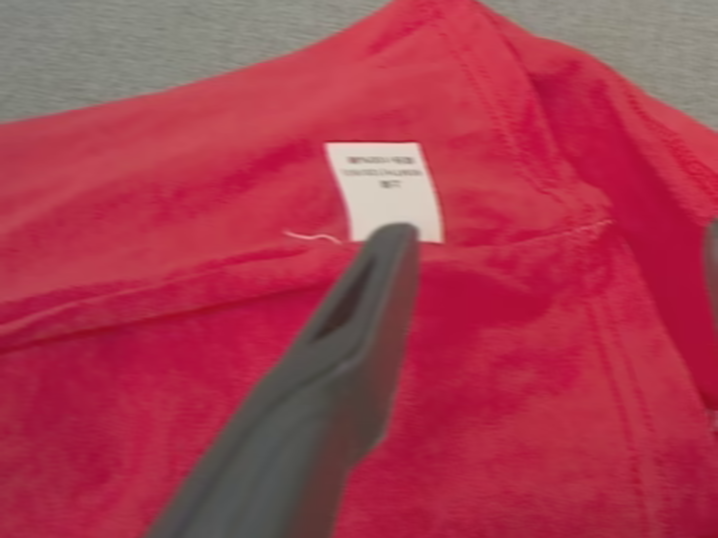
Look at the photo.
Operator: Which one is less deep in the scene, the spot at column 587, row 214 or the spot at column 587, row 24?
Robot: the spot at column 587, row 214
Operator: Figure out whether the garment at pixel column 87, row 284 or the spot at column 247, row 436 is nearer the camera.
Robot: the spot at column 247, row 436
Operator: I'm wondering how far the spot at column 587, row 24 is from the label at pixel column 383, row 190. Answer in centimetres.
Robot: roughly 11.9 cm
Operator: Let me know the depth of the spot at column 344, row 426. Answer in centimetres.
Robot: roughly 8.7 cm
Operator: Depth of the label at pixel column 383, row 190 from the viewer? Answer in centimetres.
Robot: roughly 21.0 cm
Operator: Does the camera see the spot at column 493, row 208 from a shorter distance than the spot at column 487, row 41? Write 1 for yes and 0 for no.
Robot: 1
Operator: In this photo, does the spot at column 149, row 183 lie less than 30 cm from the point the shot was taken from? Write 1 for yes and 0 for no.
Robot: 1
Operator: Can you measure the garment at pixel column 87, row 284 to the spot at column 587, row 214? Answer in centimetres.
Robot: roughly 13.0 cm
